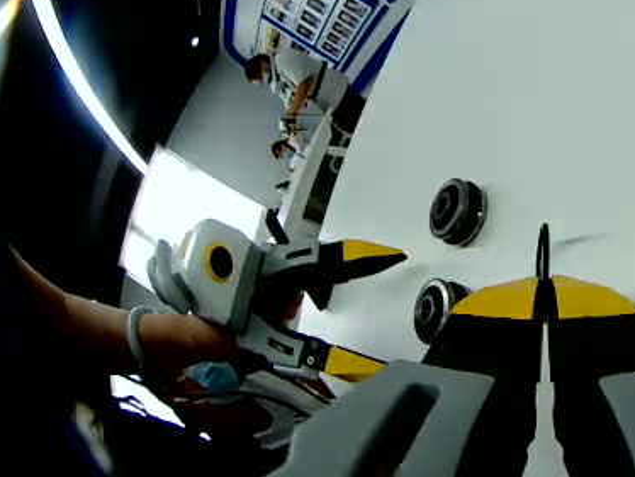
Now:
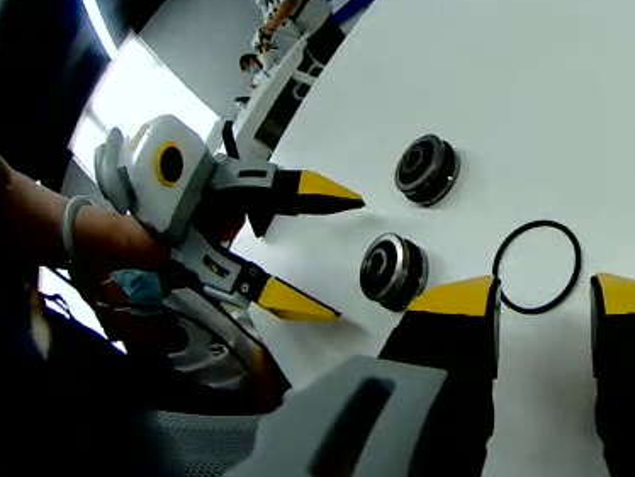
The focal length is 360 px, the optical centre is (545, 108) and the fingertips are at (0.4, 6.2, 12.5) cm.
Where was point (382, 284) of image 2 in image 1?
[434, 327]
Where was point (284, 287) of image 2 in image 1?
[346, 353]
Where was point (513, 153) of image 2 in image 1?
[531, 178]
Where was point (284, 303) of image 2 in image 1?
[350, 367]
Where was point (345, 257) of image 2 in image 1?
[398, 311]
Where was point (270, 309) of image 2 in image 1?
[339, 376]
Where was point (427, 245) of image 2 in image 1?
[468, 282]
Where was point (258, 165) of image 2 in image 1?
[303, 244]
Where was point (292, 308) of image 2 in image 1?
[359, 370]
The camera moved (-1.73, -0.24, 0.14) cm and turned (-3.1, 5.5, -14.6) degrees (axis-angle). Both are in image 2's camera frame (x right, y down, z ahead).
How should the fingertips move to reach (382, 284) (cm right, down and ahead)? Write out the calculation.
In image 1: (434, 327)
Lens distortion: too large to triangulate
Depth ~ 15.7 cm
Right of the camera ~ -8.4 cm
Down from the camera ~ 9.1 cm
Offset = (right, down, depth) - fingertips = (-8.4, 9.1, 15.7) - (0.4, 6.2, 12.5) = (-8.8, 2.9, 3.2) cm
Between the fingers? no
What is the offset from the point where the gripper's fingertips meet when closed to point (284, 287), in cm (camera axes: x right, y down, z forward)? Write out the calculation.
In image 1: (346, 353)
Lens distortion: too large to triangulate
Depth ~ 14.8 cm
Right of the camera ~ -15.1 cm
Down from the camera ~ 10.4 cm
Offset = (right, down, depth) - fingertips = (-15.1, 10.4, 14.8) - (0.4, 6.2, 12.5) = (-15.5, 4.2, 2.3) cm
Between the fingers? no
